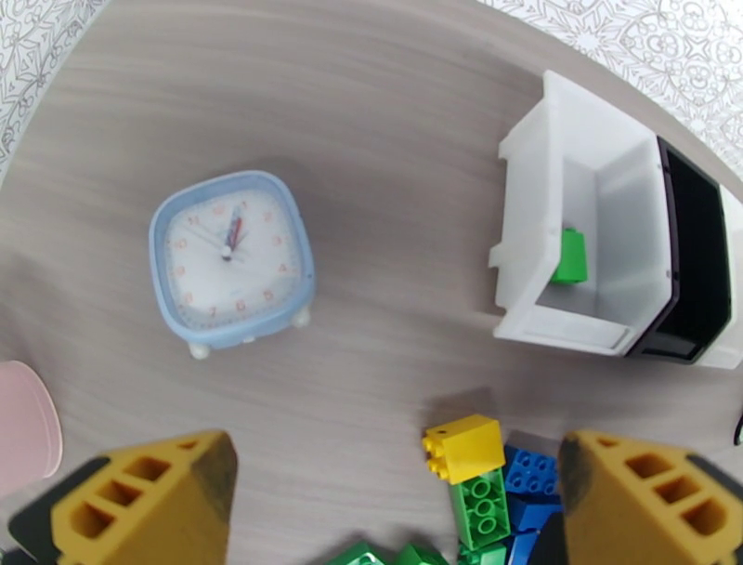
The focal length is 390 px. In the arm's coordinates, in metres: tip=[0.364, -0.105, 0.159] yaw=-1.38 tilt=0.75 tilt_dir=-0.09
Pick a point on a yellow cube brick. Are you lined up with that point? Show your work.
Yellow cube brick: pixel (462, 447)
Where the gripper would land if lowered vertically: (329, 402)
Gap right in the picture: about 0.075 m
Gap up in the picture: about -0.027 m
Picture right, in the arm's axes = (cos(yaw), sin(yaw)) = (cos(-1.38), sin(-1.38)) = (0.190, -0.982)
Picture up, in the arm's axes = (-sin(yaw), cos(yaw)) = (0.982, 0.190)
Move = gap right * picture right + gap up * picture up = 0.075 * (0.190, -0.982) + (-0.027) * (0.982, 0.190) = (-0.012, -0.079) m
New position = tip + move = (0.364, -0.105) + (-0.012, -0.079) = (0.352, -0.184) m
Length of the move = sqrt((-0.012)^2 + (-0.079)^2) = 0.080 m
Lined up (within 0.02 m)? 0.080 >= 0.02, so no
